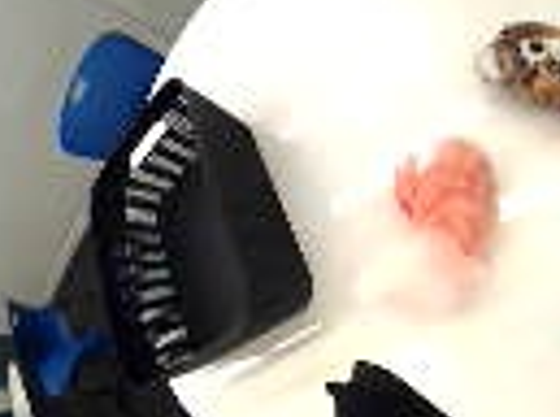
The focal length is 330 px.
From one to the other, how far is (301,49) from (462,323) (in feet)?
1.502

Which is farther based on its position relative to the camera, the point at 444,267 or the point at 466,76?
the point at 466,76

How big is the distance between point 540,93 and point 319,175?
276mm

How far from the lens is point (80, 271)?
3.127m

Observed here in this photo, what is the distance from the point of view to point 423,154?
1.144 feet

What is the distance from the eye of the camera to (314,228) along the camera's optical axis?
16.62 inches

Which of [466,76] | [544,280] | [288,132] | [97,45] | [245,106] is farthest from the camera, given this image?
[97,45]

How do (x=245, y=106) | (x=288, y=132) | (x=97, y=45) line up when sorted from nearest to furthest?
(x=288, y=132) → (x=245, y=106) → (x=97, y=45)

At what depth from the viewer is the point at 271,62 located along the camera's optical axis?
0.547 m

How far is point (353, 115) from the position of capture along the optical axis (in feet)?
1.380

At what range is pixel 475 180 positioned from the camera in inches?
9.31

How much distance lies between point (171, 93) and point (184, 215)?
221 mm

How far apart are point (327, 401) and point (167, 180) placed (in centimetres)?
47.2

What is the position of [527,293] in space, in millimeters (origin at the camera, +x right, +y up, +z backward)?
(235, -73, -248)

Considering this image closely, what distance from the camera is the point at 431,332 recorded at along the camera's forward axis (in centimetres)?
30.1

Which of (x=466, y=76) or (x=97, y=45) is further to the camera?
(x=97, y=45)

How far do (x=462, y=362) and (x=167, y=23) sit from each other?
2.164 m

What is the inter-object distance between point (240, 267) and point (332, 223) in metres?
0.147

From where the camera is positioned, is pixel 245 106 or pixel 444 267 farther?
pixel 245 106

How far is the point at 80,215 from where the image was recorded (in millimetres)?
2994

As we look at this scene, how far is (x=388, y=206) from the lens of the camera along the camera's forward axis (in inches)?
14.29

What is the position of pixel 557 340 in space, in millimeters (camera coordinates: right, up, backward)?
(258, -115, -218)

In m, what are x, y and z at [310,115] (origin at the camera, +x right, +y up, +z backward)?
(0.039, 0.133, -0.466)
